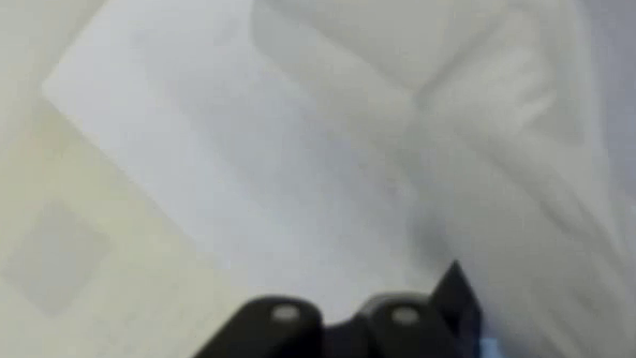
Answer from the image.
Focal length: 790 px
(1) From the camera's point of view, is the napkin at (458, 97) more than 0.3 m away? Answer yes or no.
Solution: No
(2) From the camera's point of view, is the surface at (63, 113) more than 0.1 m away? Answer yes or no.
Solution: Yes
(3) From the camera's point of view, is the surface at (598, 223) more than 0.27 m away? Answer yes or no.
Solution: No
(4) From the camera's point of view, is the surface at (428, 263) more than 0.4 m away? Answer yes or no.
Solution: No
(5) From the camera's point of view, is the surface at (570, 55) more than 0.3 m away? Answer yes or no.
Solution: No
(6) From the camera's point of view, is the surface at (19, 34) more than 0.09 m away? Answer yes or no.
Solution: Yes
